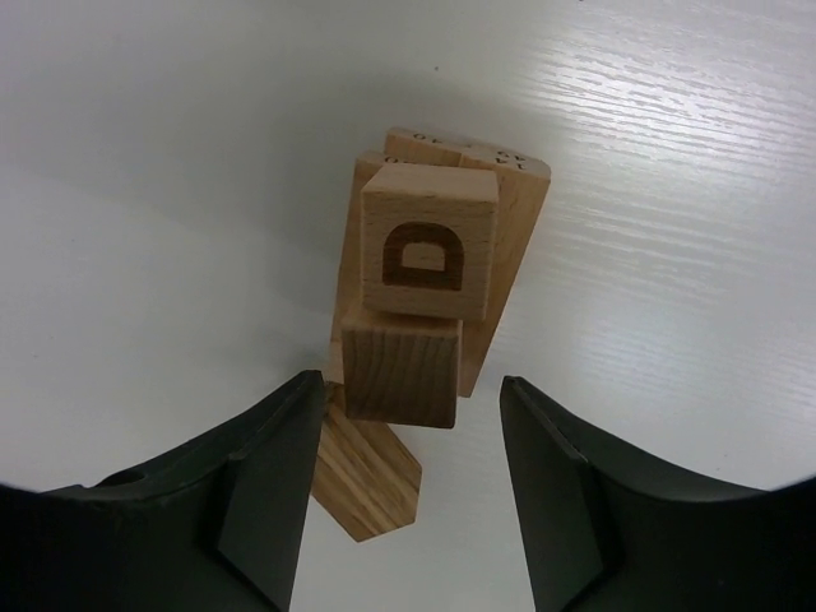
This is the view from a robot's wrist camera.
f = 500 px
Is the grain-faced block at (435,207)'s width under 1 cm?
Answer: No.
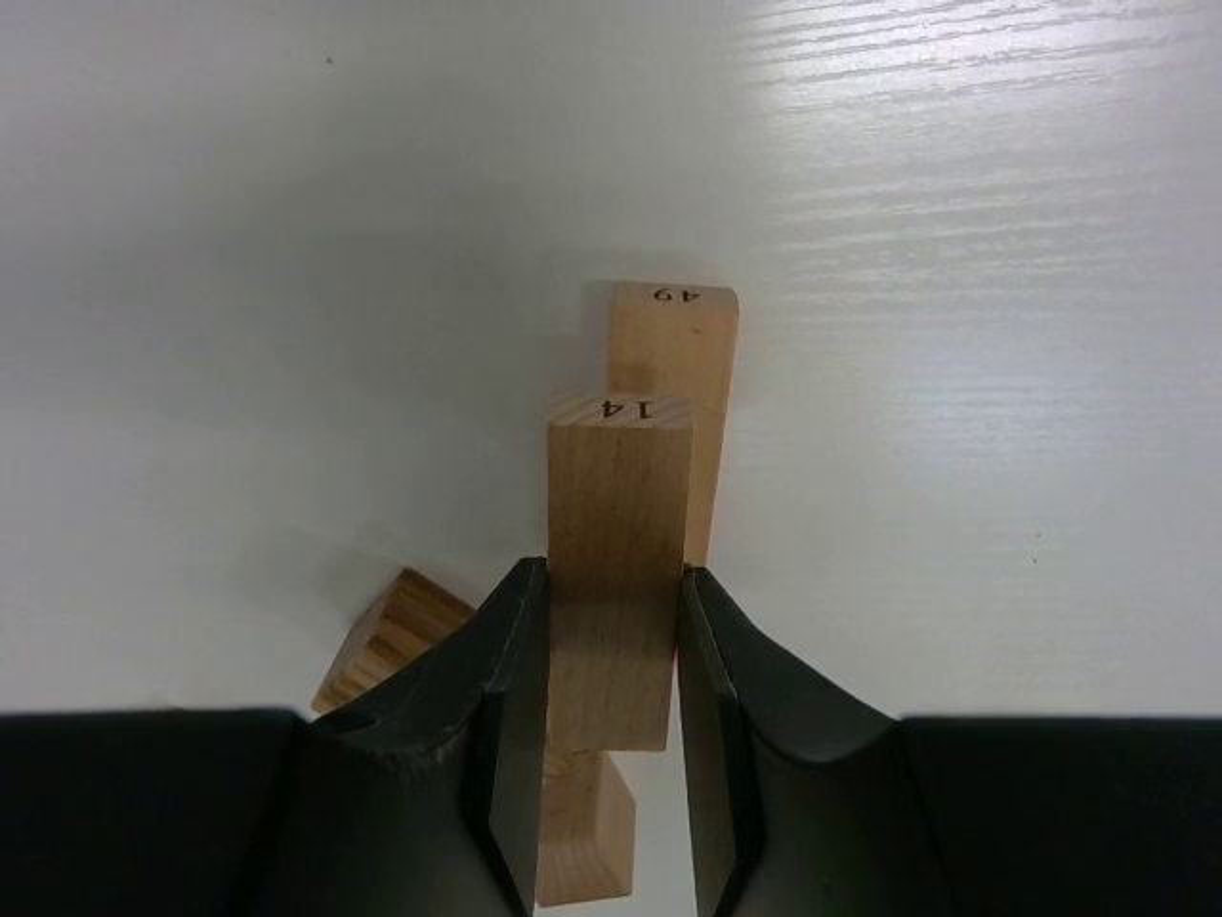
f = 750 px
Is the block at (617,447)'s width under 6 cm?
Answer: Yes.
